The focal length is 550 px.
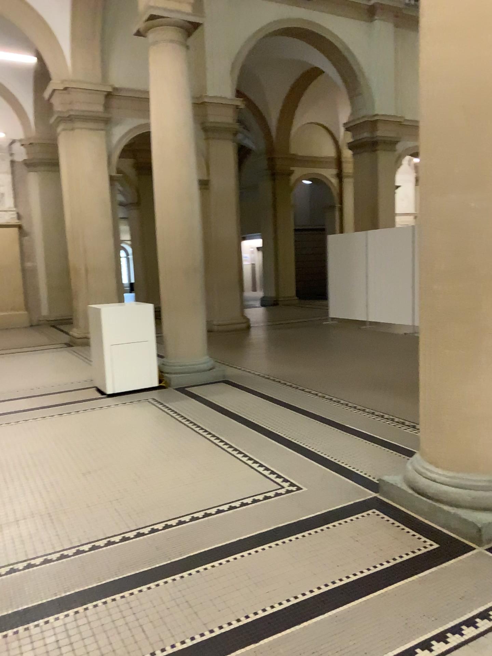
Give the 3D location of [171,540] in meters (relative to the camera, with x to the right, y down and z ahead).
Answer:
(-0.39, 1.12, 2.85)

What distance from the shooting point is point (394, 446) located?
4023mm

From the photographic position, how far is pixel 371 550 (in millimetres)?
2650

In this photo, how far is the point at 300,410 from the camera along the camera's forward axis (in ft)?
16.4

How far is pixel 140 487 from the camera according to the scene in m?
3.56

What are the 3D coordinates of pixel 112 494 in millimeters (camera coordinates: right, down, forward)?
(-847, 1063, 3453)

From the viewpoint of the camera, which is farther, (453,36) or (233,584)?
(453,36)

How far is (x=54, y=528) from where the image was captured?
3.06 meters

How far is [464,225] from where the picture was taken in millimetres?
2744

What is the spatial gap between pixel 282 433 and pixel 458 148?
2.60 metres

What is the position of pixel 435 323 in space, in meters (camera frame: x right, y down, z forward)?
(0.99, -0.02, 2.86)

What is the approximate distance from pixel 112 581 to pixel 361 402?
2980 millimetres

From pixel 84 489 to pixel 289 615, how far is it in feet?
5.97

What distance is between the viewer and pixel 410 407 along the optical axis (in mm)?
4684

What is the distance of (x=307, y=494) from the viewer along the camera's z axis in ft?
10.9

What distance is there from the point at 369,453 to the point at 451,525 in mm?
1148

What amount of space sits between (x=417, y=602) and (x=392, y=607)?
114mm

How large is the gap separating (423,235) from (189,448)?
7.91 feet

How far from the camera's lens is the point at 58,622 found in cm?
224
